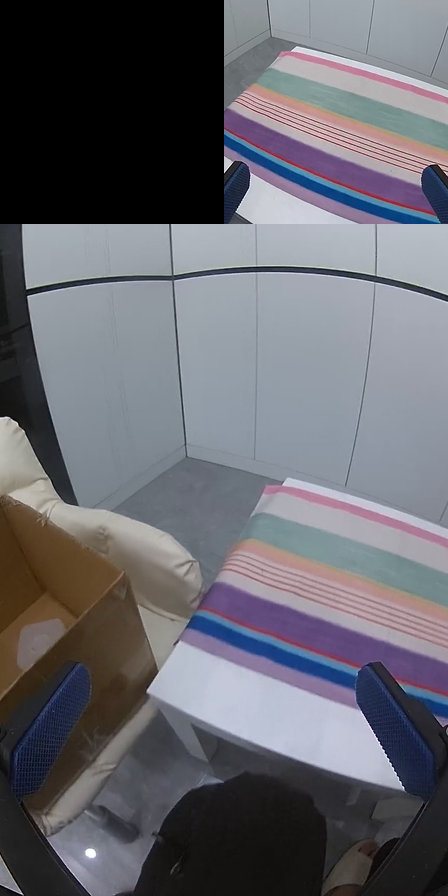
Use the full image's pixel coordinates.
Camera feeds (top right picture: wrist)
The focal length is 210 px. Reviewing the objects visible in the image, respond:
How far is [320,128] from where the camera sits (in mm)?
455

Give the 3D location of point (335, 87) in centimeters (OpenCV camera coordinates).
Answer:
(-0.1, -6.8, 55.7)

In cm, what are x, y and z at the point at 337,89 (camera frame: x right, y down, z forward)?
(0.5, -5.8, 54.7)

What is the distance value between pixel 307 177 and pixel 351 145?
4.52 inches

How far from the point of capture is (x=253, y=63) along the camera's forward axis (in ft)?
4.622

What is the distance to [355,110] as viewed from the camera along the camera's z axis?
1.645 ft

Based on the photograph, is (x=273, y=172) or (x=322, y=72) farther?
(x=322, y=72)

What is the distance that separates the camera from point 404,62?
4.235 ft

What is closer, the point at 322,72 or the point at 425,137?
the point at 425,137

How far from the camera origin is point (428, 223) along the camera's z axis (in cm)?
31.2

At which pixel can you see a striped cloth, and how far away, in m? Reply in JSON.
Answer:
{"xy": [340, 128], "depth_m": 0.458}

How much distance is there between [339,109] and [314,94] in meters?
0.082

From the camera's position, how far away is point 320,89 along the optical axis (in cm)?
54.6

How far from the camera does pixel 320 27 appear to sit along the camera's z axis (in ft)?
4.658

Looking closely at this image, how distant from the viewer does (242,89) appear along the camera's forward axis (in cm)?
121.5

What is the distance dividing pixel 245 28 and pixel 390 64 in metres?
1.125

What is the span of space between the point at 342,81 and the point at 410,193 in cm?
34.7

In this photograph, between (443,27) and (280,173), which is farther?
(443,27)
